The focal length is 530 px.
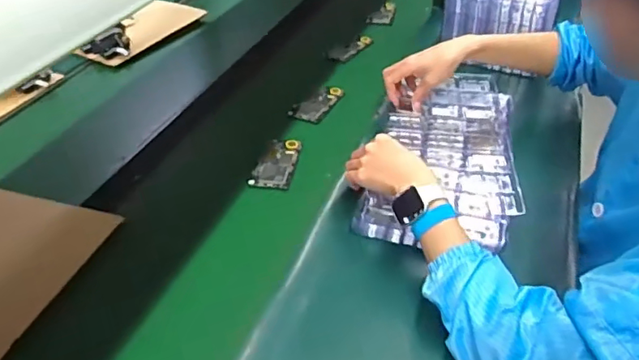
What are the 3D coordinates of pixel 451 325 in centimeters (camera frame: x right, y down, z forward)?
(14.3, 15.8, 57.1)

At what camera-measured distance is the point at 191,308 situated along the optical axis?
668mm

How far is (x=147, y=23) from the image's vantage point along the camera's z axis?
1198 millimetres

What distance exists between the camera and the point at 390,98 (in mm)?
913

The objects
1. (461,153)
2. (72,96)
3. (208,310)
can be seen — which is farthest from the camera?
(72,96)

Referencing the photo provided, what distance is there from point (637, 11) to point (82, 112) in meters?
0.93

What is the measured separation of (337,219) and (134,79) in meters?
0.63

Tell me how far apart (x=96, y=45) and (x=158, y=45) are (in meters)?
0.14

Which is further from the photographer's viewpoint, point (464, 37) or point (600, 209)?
point (464, 37)

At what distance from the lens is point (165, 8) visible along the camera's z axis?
1.25 m

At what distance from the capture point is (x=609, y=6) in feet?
1.59

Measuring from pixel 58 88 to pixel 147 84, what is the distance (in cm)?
17.0

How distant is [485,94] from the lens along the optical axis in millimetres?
944

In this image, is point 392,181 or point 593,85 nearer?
point 392,181

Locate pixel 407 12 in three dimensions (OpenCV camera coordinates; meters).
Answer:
(0.219, -0.417, 1.300)

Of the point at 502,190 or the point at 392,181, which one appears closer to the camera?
the point at 392,181

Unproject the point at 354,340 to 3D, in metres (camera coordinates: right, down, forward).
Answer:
(0.042, 0.189, 0.623)

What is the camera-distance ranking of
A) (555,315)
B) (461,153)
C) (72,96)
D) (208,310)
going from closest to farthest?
(555,315) < (208,310) < (461,153) < (72,96)

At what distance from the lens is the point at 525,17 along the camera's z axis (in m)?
0.99

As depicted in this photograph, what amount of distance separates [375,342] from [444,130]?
15.47 inches

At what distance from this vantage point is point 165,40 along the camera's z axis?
1.22 m

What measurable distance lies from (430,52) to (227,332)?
0.54 metres

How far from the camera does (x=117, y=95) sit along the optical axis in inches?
42.85
